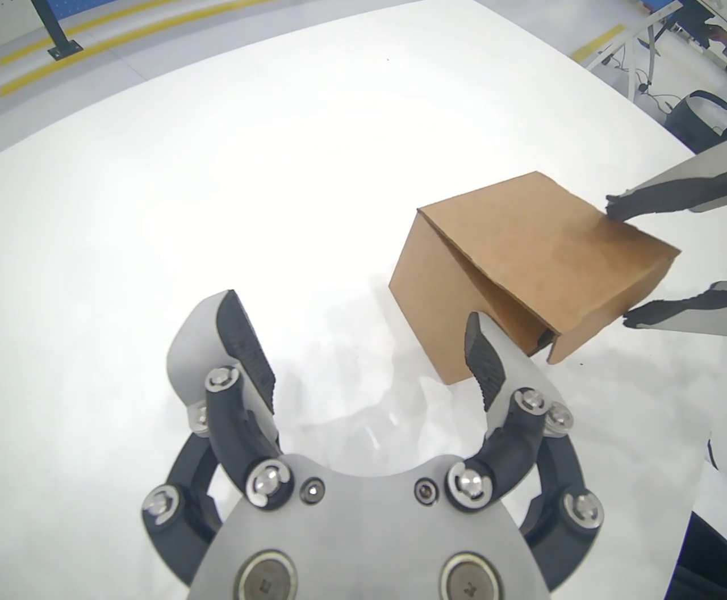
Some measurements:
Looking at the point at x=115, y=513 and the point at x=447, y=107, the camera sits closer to the point at x=115, y=513.
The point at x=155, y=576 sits 4.5 in from the camera.
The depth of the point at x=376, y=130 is 10.3 in.
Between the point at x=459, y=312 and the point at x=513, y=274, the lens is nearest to the point at x=513, y=274.
